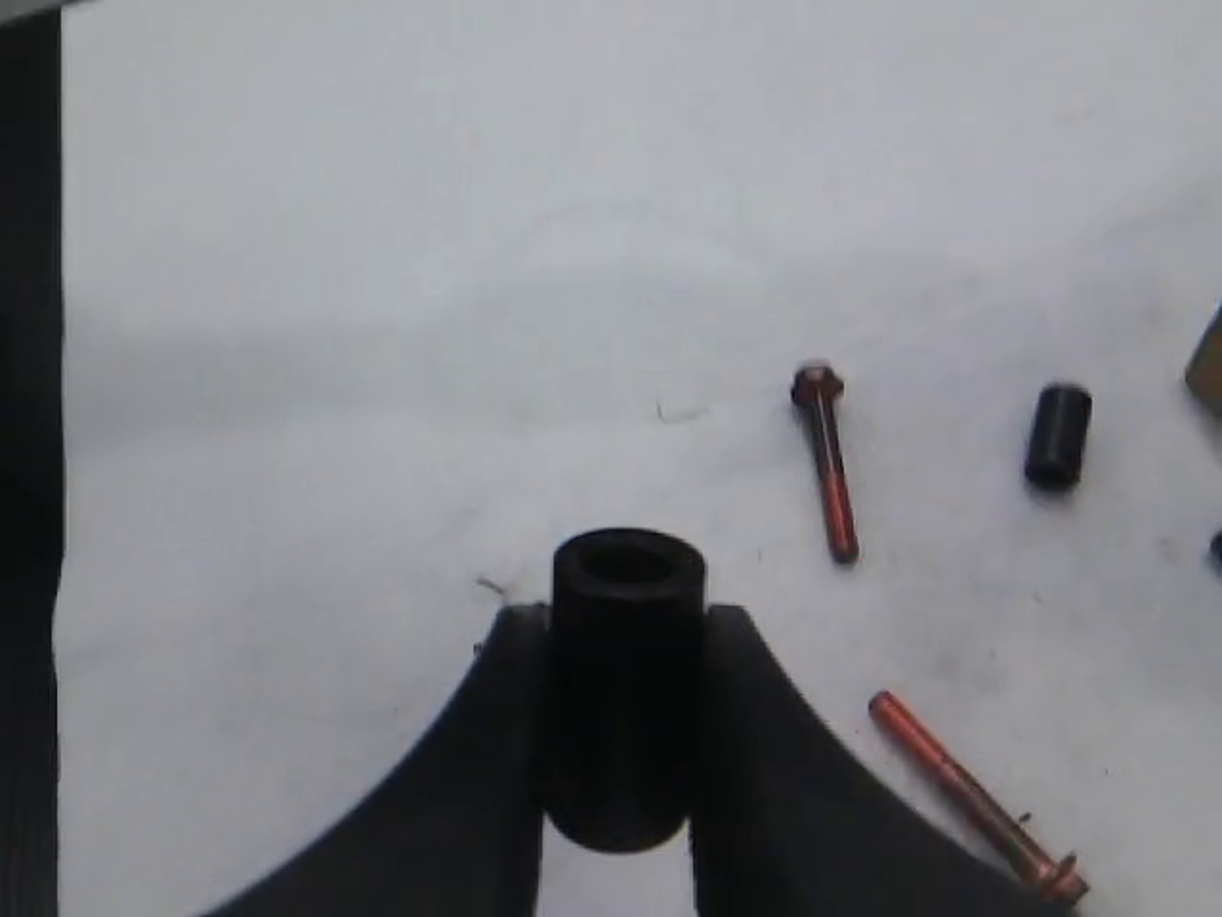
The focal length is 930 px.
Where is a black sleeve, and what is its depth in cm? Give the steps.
Position in the image: (625, 690)
Opposite edges: (612, 853), (633, 527)
Apparent size = √((633 − 612)² + (853 − 527)²) = 327 px
True size ≈ 3.8 cm
Distance from the camera = focal length × true size ÷ apparent size = 930 × 3.8 ÷ 327 = 10.8 cm
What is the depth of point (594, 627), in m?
0.105
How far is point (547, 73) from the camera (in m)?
0.459
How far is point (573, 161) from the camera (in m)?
0.429
